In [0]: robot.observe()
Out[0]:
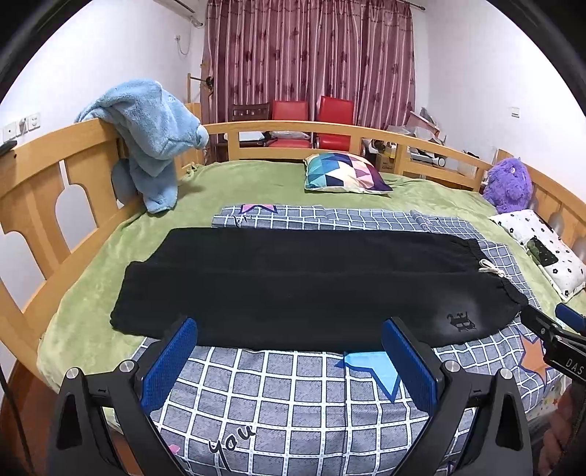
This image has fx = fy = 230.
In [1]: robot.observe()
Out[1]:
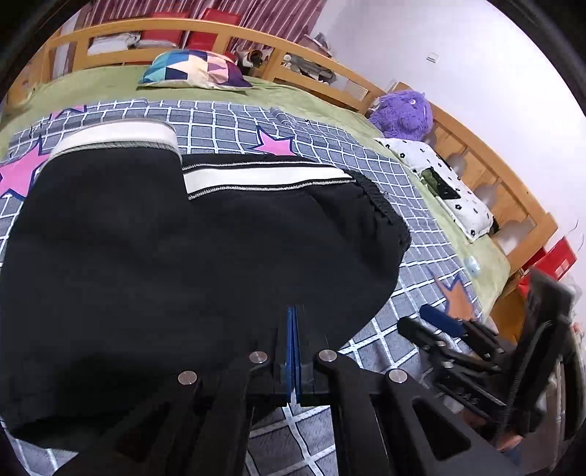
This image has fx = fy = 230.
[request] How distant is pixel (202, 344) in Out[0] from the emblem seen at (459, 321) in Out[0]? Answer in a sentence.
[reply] The vector from the emblem seen at (459, 321) in Out[0] to pixel (202, 344) in Out[0] has a length of 480 millimetres.
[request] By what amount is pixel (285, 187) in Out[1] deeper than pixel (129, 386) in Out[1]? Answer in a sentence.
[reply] Relative to pixel (129, 386) in Out[1], pixel (285, 187) in Out[1] is further back by 173 millimetres.
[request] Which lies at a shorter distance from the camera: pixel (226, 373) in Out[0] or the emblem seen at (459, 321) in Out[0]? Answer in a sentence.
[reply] Of the two, pixel (226, 373) in Out[0] and the emblem seen at (459, 321) in Out[0], the one nearest the camera is pixel (226, 373) in Out[0].
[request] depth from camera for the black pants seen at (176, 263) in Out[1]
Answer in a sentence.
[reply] The depth of the black pants seen at (176, 263) in Out[1] is 166 millimetres.
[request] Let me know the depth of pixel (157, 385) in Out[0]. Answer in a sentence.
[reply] The camera is separated from pixel (157, 385) in Out[0] by 66 millimetres.
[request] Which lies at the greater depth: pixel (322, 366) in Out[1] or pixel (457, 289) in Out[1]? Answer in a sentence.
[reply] Of pixel (322, 366) in Out[1] and pixel (457, 289) in Out[1], the one with the larger depth is pixel (457, 289) in Out[1].
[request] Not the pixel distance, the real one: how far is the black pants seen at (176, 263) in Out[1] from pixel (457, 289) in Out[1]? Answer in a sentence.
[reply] Pixel (457, 289) in Out[1] lies at a distance from the black pants seen at (176, 263) in Out[1] of about 470 millimetres.
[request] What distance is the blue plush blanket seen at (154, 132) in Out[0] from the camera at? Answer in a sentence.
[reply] The blue plush blanket seen at (154, 132) in Out[0] sits 514 millimetres from the camera.
